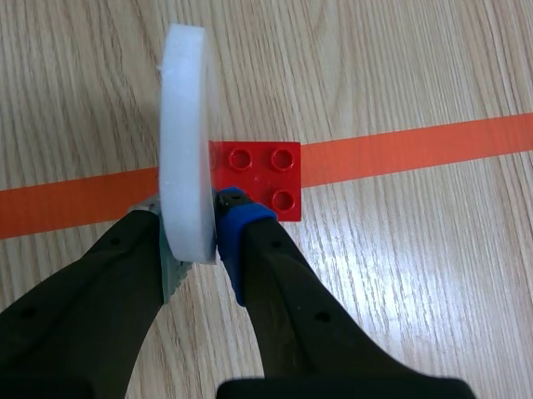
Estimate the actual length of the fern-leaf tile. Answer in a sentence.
At full length, the fern-leaf tile measures close to 6.2 centimetres.
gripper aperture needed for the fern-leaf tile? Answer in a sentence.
The fern-leaf tile measures 1.3 centimetres across.
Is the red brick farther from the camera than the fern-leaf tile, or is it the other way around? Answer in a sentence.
Looking at the red brick and the fern-leaf tile, the one further back is the red brick.
